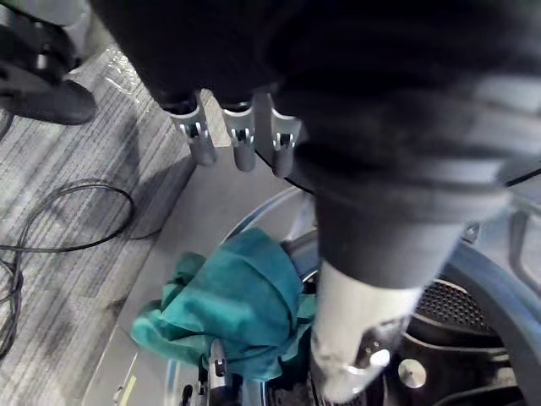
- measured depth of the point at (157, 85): 7.6 cm
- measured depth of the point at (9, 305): 37.3 cm
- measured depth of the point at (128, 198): 47.1 cm
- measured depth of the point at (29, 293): 38.9 cm
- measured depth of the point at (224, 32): 5.1 cm
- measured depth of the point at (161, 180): 51.1 cm
